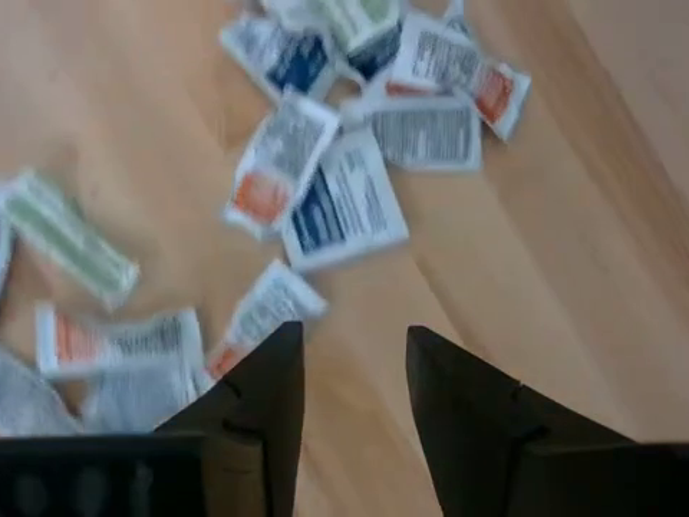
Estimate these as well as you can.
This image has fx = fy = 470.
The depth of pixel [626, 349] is 21.8 cm.
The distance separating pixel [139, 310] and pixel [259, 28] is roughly 12.3 cm.
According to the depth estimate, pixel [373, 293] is 19.9 cm from the camera.
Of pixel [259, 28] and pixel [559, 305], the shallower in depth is pixel [259, 28].
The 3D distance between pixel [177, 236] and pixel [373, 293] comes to 8.5 cm.
